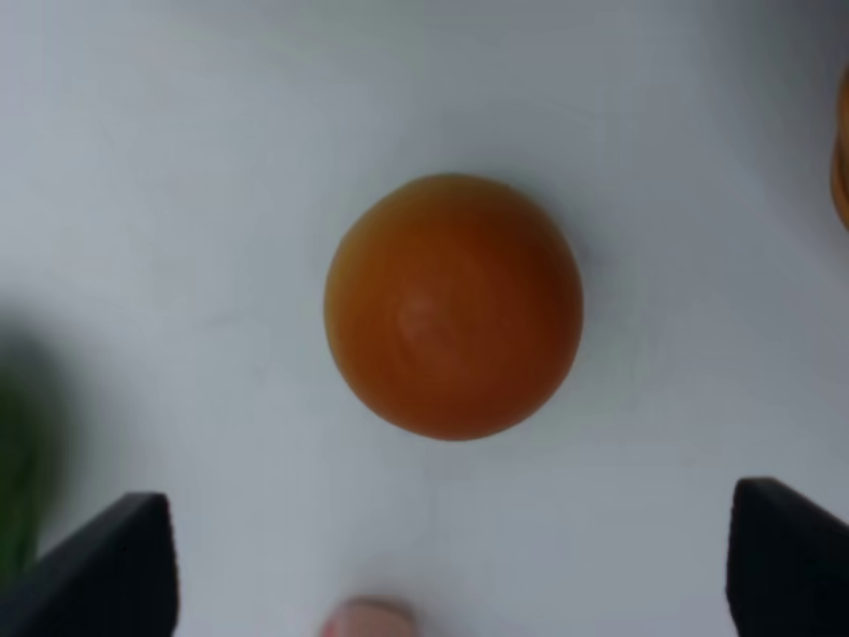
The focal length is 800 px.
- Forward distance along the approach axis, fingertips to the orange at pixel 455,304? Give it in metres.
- ~0.068 meters
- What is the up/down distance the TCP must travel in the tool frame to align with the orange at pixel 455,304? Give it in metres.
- 0.010 meters up
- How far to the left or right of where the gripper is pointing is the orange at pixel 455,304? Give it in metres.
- 0.003 meters right
